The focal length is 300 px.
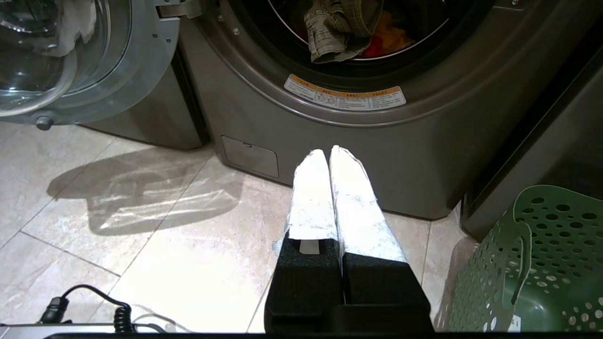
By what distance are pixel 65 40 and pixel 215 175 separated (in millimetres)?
509

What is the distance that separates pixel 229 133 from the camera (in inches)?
30.45

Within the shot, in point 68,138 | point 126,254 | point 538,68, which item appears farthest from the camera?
point 68,138

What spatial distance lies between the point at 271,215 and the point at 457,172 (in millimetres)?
460

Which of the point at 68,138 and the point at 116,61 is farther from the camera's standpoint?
the point at 68,138

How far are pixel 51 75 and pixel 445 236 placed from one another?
2.892ft

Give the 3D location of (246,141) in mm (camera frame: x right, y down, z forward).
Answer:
(-142, -74, 770)

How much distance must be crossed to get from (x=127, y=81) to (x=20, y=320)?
578 millimetres

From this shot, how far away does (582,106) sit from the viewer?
1.464 ft

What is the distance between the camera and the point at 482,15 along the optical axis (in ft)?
1.412

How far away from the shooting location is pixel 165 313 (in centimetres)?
66.4

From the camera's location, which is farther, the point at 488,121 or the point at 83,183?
the point at 83,183

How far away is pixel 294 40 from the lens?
0.618m

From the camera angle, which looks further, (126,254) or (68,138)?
(68,138)

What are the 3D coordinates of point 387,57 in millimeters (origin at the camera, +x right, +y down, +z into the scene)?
(168, -226, 609)

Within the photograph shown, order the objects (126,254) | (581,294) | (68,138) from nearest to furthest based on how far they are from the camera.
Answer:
(581,294) < (126,254) < (68,138)

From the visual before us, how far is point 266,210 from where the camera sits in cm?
82.4

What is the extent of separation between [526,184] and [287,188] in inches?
21.91

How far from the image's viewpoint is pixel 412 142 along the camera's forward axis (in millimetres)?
605

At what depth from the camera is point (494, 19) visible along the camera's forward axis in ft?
1.409

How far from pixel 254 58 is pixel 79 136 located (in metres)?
0.754

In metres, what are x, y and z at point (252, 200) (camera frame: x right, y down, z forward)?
(-0.139, 0.082, 0.843)

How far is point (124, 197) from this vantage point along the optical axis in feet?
2.791
